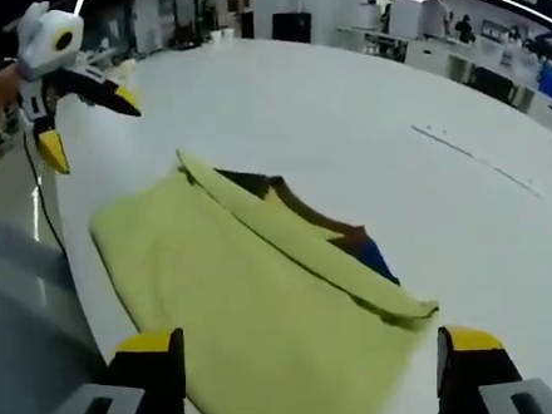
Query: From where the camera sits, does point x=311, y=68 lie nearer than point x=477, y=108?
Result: No.
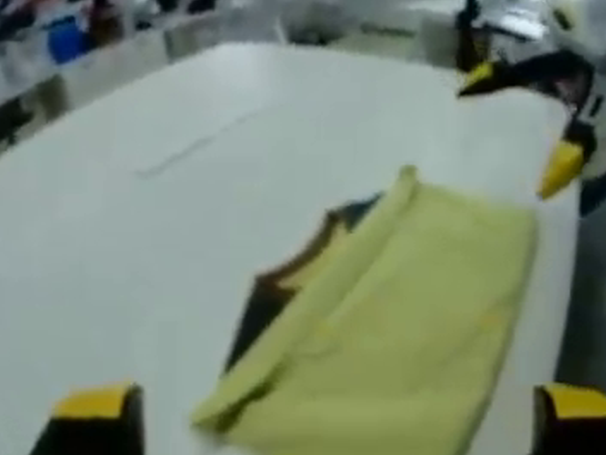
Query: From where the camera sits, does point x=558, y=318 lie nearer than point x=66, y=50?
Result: Yes.
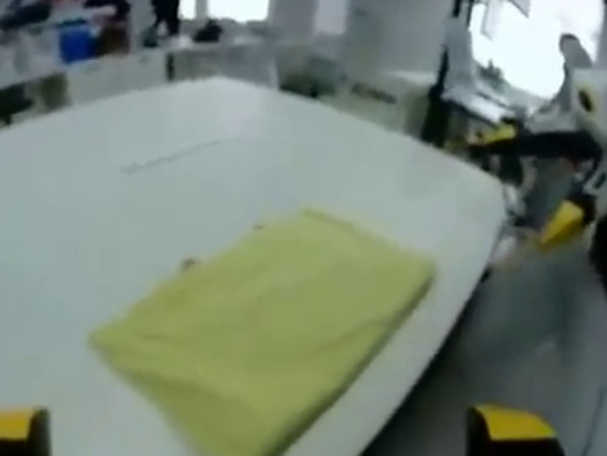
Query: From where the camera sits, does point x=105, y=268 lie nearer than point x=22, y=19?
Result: Yes.
